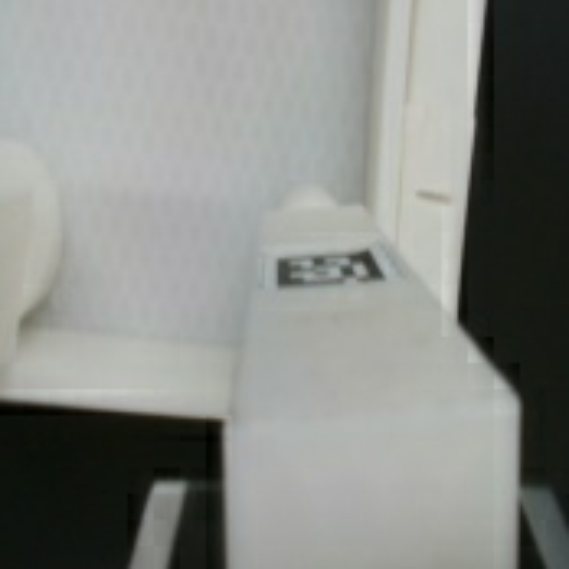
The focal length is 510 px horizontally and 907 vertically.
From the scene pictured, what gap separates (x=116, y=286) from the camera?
0.188m

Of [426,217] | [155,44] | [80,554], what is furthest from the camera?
[80,554]

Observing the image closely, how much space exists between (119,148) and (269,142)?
5.2cm

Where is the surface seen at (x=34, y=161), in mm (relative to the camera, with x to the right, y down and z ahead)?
(-83, -23, 178)

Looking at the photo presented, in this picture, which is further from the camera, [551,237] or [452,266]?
[551,237]

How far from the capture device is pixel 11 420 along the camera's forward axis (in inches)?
7.72

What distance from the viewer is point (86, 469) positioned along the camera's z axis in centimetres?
19.7

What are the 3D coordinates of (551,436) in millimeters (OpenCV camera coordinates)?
(103, 33, 197)

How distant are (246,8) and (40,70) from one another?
2.78 inches

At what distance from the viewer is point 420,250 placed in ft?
0.524

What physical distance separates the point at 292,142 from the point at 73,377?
0.083 m

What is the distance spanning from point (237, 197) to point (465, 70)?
0.081m

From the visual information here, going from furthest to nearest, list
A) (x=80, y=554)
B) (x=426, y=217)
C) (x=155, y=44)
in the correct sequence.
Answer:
(x=80, y=554)
(x=155, y=44)
(x=426, y=217)

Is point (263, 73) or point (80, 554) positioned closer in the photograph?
point (263, 73)

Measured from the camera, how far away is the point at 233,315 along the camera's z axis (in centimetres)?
18.9

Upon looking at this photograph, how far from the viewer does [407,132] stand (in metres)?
0.156

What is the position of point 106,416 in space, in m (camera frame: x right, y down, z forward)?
(-0.065, 0.027, 0.195)

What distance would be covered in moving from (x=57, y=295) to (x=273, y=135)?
8.2cm

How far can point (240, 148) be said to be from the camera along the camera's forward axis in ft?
0.601

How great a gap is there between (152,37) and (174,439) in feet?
0.269

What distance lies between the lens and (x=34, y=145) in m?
0.182

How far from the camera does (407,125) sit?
15.6 centimetres

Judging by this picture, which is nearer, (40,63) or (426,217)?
(426,217)
